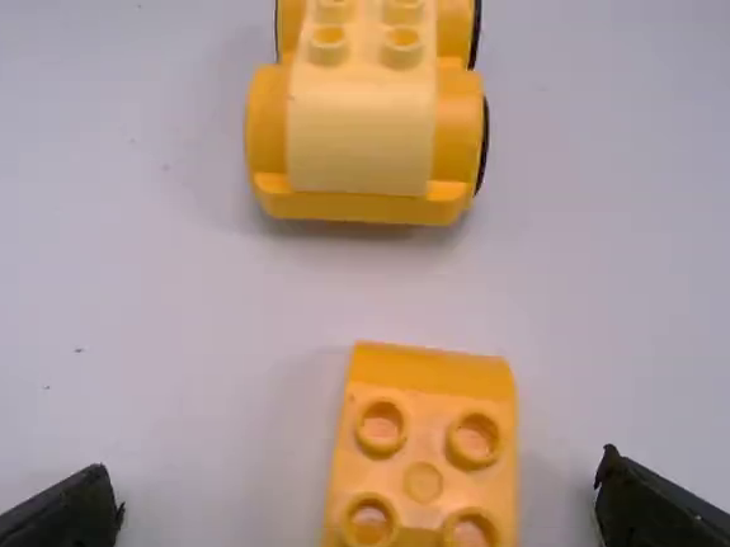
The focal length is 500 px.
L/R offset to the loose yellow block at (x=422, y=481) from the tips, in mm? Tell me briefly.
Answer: About 11 mm to the right.
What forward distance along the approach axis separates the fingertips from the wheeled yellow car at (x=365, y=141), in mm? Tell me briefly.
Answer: Around 43 mm forward.
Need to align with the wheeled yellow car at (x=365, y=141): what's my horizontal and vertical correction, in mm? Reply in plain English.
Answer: 2 mm to the right and 58 mm up in the gripper frame.
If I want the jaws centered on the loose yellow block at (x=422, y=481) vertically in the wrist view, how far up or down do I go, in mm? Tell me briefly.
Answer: Approximately 10 mm up.
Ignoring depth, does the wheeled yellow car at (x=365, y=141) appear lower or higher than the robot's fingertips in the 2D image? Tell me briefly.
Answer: The wheeled yellow car at (x=365, y=141) is higher in the 2D image.
